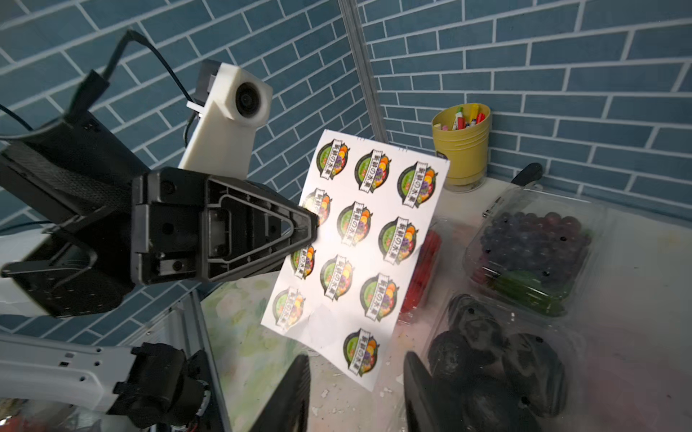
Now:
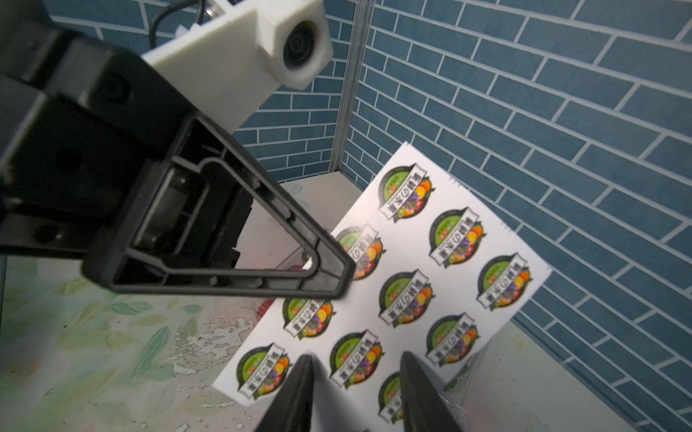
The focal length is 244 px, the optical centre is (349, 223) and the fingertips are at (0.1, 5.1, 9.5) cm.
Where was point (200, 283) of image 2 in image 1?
[244, 262]
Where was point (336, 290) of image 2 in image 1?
[309, 235]
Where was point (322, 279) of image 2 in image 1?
[299, 233]
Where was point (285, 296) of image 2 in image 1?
[288, 253]
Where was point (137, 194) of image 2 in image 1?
[202, 232]
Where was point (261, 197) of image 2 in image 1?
[254, 204]
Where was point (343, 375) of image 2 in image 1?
[332, 291]
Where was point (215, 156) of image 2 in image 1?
[224, 194]
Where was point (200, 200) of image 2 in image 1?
[229, 221]
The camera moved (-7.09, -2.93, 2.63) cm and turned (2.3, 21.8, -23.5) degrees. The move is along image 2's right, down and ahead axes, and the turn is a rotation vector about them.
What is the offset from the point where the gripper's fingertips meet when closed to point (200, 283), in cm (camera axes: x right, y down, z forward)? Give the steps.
Match in image 1: (244, 262)
Lens distortion: small
Without the rotation = (244, 262) rotated by (-2.3, -21.8, 23.5) degrees = (93, 203)
Parallax in x = 93 - 200 = -107 px
Pixels from centre = 93 - 349 = -256 px
Depth = (focal length × move right - pixels from centre × move ahead) / parallax = (244 × (-7.09) - (-256) × 2.63) / (-107) = (-1729.96 - (-673.28)) / (-107) = -1056.68 / (-107) = 9.9 cm
Right of the camera = (x - centre x) × depth / focal length = (200 - 349) × 9.9 / 244 = -6.0 cm
Down from the camera = (y - centre y) × depth / focal length = (283 - 223) × 9.9 / 244 = 2.4 cm
From the fingertips = (right, down, depth) - fingertips = (-6.0, 2.4, 9.9) - (0.1, 5.1, 9.5) = (-6.1, -2.7, 0.4) cm
If I closed now, would that point be between the fingertips? no
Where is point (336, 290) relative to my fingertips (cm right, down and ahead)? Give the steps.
Match in image 1: (309, 235)
Lens distortion: small
Without the rotation = (309, 235) rotated by (-2.3, -21.8, 23.5) degrees = (201, 207)
Parallax in x = 201 - 336 = -135 px
Pixels from centre = 201 - 349 = -148 px
Depth = (focal length × move right - pixels from centre × move ahead) / parallax = (244 × (-7.09) - (-148) × 2.63) / (-135) = (-1729.96 - (-389.24)) / (-135) = -1340.72 / (-135) = 9.9 cm
Right of the camera ≈ -0.5 cm
Down from the camera ≈ 2.5 cm
From the fingertips = (right, down, depth) - fingertips = (-0.5, 2.5, 9.9) - (0.1, 5.1, 9.5) = (-0.6, -2.6, 0.4) cm
If I closed now, would that point be between the fingertips? no
